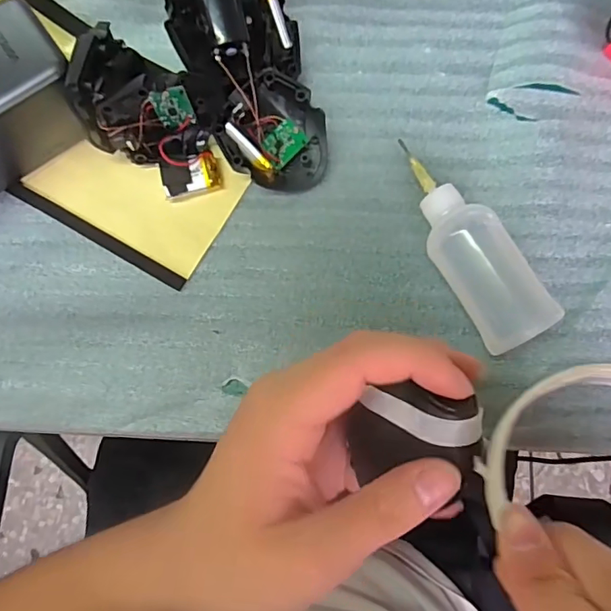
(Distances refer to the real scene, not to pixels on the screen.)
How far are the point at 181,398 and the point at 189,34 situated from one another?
0.181 metres

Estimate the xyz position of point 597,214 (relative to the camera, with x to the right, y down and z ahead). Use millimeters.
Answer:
(156, -48, 269)

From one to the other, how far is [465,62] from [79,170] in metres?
0.228

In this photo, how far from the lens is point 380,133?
285 millimetres

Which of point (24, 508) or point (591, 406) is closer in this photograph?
point (591, 406)

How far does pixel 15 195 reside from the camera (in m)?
0.281

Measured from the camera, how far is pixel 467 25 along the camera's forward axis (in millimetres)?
300

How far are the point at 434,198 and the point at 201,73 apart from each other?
0.437 ft

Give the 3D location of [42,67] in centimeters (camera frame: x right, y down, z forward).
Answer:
(-12.6, -11.3, 24.4)

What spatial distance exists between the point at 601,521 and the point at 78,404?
1.352 feet

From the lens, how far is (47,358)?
0.258 m

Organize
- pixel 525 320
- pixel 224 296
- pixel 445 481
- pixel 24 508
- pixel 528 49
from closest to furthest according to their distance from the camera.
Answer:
pixel 445 481 → pixel 525 320 → pixel 224 296 → pixel 528 49 → pixel 24 508

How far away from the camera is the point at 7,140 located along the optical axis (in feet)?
0.879

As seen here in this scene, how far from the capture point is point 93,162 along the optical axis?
0.284 meters

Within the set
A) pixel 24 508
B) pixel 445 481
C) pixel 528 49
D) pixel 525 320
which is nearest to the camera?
pixel 445 481

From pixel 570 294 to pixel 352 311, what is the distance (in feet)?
0.374

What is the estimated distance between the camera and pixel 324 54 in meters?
0.297

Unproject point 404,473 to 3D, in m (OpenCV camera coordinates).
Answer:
(0.033, 0.057, 0.164)

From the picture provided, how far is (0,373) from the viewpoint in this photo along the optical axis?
10.02 inches

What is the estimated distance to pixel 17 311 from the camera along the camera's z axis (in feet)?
0.869

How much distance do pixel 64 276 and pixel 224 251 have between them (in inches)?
3.51
